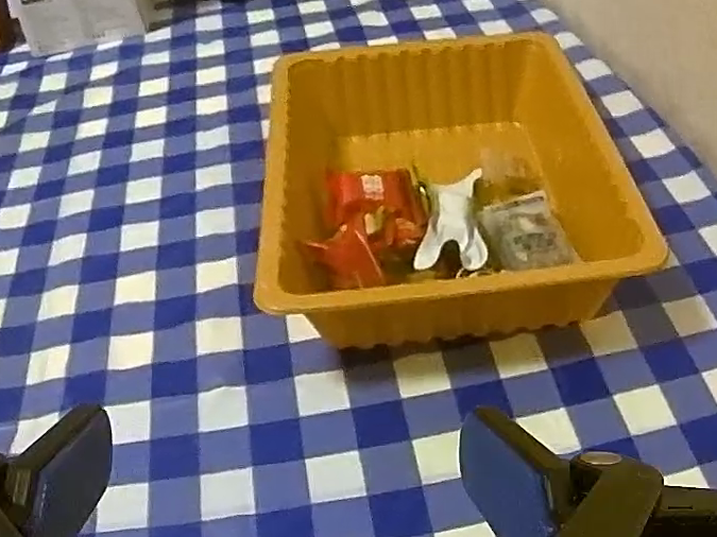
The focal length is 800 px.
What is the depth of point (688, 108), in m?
0.535
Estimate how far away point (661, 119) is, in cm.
56.7
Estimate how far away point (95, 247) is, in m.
0.558
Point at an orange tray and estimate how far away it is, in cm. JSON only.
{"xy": [607, 142], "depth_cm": 45.5}
